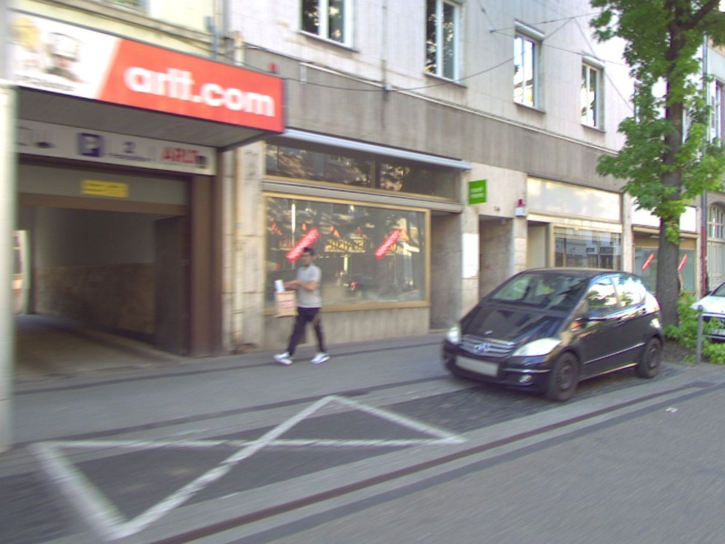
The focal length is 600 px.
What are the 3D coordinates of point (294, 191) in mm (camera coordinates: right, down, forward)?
(-1210, -1384, 10677)

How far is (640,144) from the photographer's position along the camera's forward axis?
12.5 metres

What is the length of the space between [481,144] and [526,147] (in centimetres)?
183

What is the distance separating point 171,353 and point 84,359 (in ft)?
4.23

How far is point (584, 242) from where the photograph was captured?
2003cm

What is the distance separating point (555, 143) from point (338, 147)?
22.3 feet

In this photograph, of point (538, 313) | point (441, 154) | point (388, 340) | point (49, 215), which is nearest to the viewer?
point (538, 313)

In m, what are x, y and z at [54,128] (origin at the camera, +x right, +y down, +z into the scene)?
(-4.13, -1.86, 8.06)

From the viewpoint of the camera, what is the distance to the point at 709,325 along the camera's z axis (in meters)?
12.1

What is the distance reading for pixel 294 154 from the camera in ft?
43.3

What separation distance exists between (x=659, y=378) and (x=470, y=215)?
6022 mm

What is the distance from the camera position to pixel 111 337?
1195cm

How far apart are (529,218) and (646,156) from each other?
3684 mm

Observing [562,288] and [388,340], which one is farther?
[388,340]

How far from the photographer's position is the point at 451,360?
26.6ft

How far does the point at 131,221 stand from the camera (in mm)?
11967

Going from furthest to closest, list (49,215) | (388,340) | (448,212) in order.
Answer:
(49,215)
(448,212)
(388,340)

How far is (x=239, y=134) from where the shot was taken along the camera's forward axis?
8.90 meters

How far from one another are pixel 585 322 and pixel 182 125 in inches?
235

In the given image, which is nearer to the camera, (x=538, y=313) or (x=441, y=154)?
(x=538, y=313)

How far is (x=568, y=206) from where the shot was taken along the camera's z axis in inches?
656

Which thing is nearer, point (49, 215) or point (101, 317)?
point (101, 317)

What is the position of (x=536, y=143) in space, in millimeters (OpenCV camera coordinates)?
(4520, -3196, 15453)
